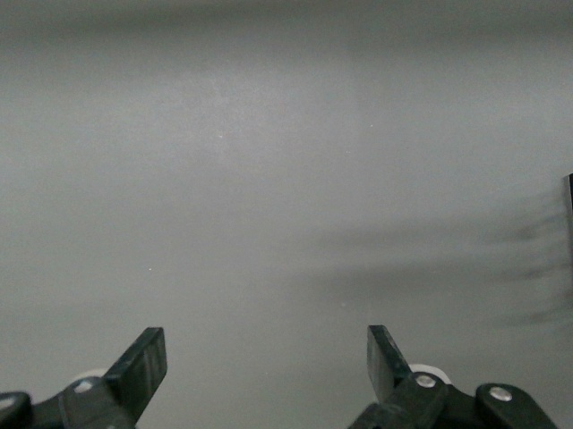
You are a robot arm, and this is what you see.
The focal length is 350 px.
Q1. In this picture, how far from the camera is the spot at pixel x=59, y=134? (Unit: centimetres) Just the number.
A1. 54.8

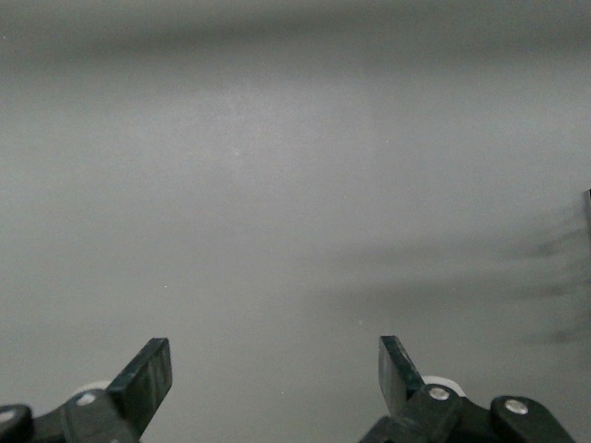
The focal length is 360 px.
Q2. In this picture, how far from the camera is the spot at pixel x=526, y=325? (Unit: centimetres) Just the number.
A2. 57.2

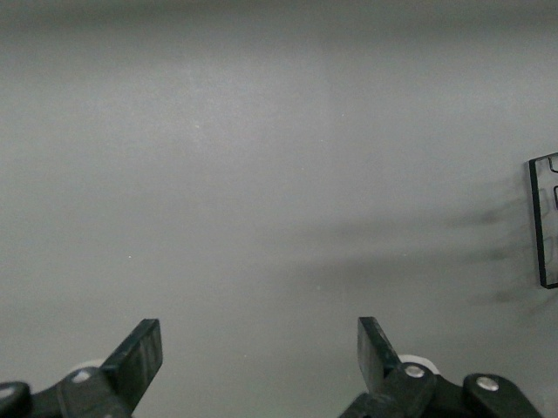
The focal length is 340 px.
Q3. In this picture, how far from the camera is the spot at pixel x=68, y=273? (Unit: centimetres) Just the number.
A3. 58.3

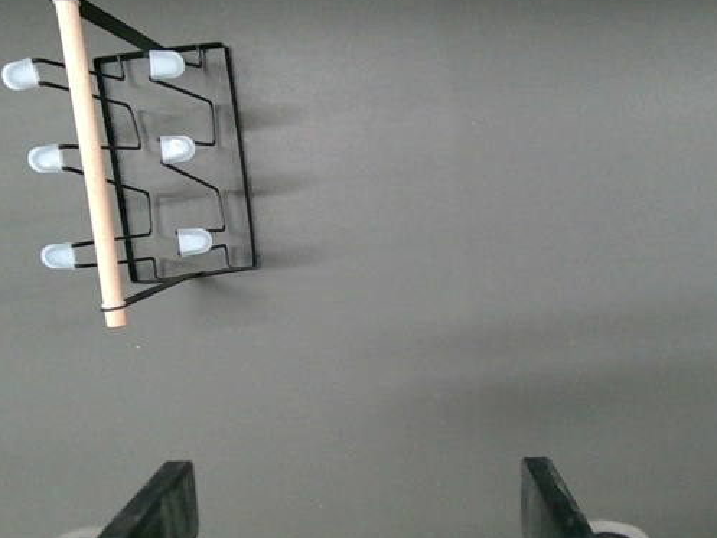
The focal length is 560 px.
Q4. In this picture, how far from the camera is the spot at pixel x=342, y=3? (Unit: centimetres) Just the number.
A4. 56.3

